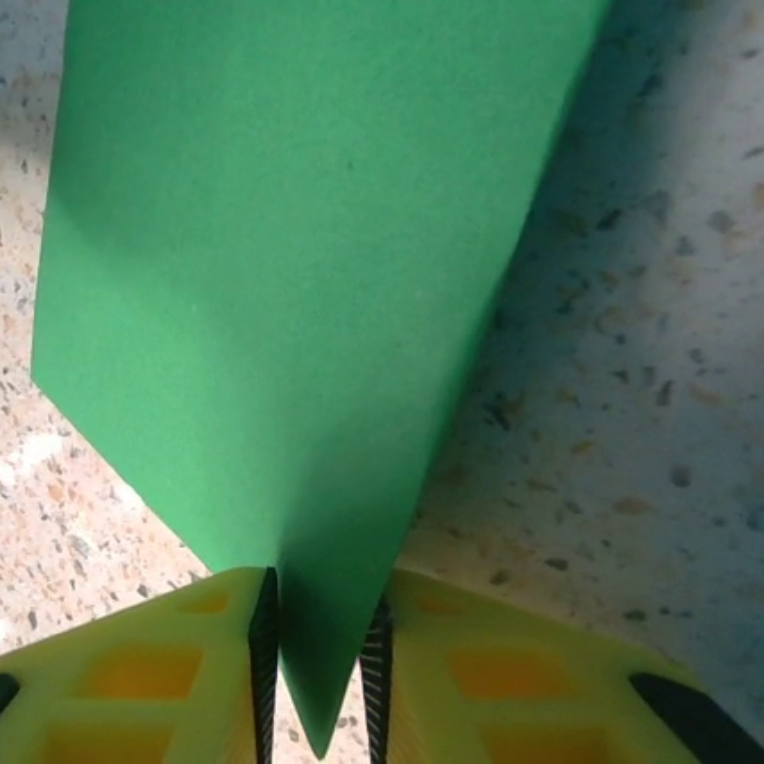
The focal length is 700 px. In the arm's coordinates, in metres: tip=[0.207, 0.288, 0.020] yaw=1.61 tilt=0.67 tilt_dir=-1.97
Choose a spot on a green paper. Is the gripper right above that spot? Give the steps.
Green paper: pixel (312, 102)
Where the gripper would land: (319, 601)
Offset right in the image ~ -0.002 m
Offset up in the image ~ 0.064 m
Image right, in the arm's axes = (cos(yaw), sin(yaw)) = (cos(1.61), sin(1.61)) = (-0.039, 0.999)
Image up, in the arm's axes = (-sin(yaw), cos(yaw)) = (-0.999, -0.039)
Move = offset right * image right + offset up * image up = -0.002 * (-0.039, 0.999) + 0.064 * (-0.999, -0.039) = (-0.064, -0.004) m
Goal = tip + move = (0.207, 0.288) + (-0.064, -0.004) = (0.143, 0.284) m
Distance to move = sqrt((-0.064)**2 + (-0.004)**2) = 0.064 m
Lined up (within 0.02 m)? 0.064 >= 0.02, so no
